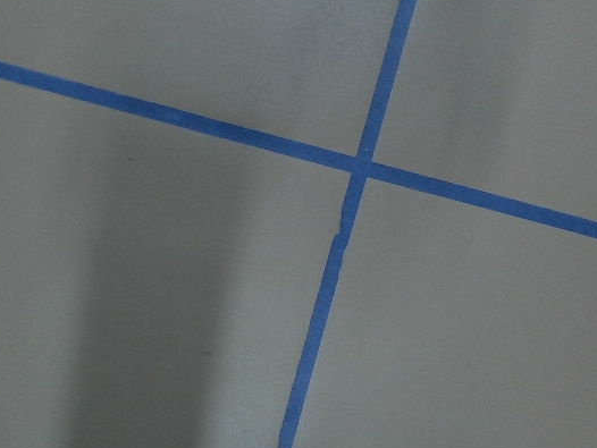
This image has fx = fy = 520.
What's the depth of pixel (39, 420) in this frame? In centimeters, please. Reply in plain English.
33.4 centimeters.
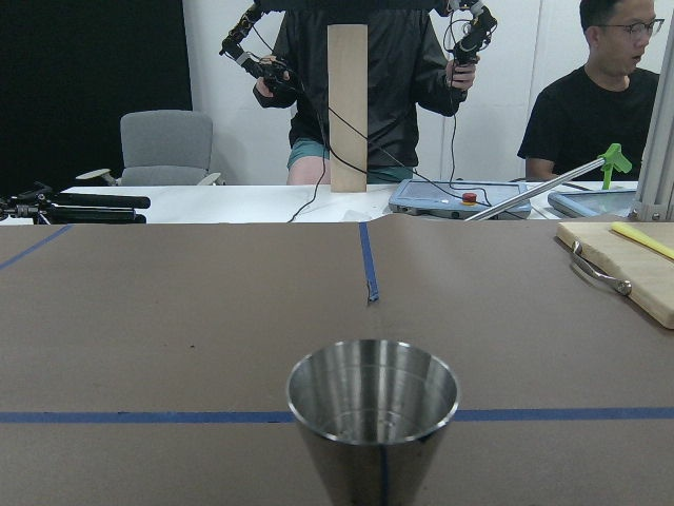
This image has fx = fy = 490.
What's the depth of pixel (607, 314) in this frame? In centimeters, please. Reply in plain English.
41.7 centimeters.
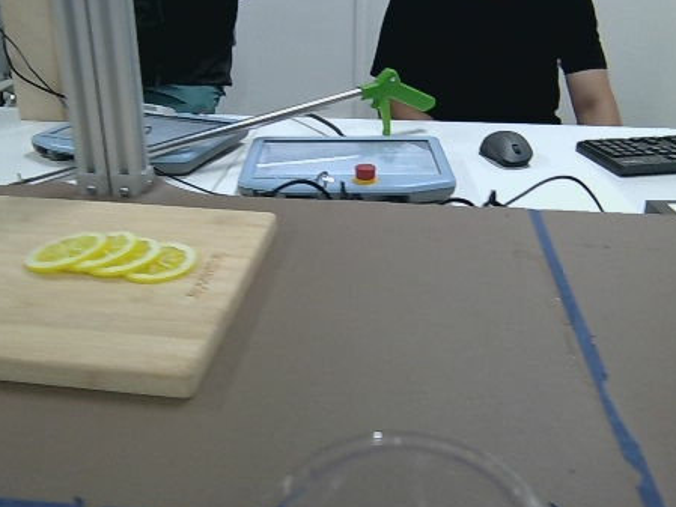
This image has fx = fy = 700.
What's the depth of pixel (149, 253) in this frame? In centimeters, please. Reply in plain English.
50.8 centimeters.
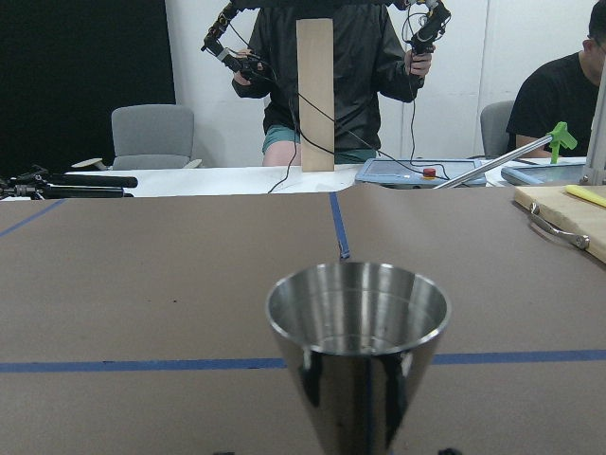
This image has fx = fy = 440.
What's the depth of pixel (305, 328) in this frame? In centimeters, please. Reply in plain English.
13.5 centimeters.
